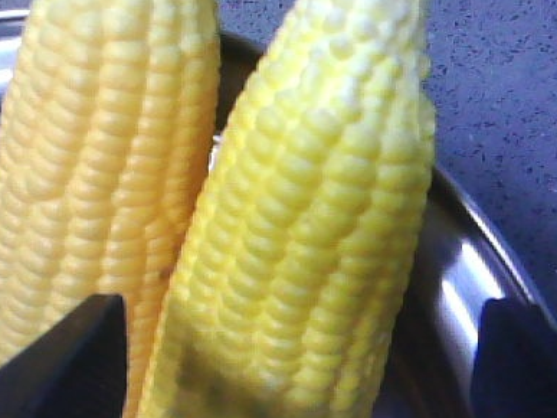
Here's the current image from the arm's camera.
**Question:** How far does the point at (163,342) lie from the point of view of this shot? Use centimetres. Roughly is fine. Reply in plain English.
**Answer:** Seen from the camera, the point at (163,342) lies at a depth of 15 centimetres.

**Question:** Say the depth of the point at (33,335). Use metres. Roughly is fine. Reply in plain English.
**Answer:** The point at (33,335) has a depth from the camera of 0.16 metres.

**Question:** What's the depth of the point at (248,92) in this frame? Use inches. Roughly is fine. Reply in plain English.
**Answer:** Seen from the camera, the point at (248,92) lies at a depth of 5 inches.

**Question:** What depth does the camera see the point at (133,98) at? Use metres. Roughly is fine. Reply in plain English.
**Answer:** The point at (133,98) sits 0.14 metres from the camera.

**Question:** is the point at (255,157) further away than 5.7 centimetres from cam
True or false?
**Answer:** true

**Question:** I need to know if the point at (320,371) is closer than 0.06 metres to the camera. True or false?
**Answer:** false

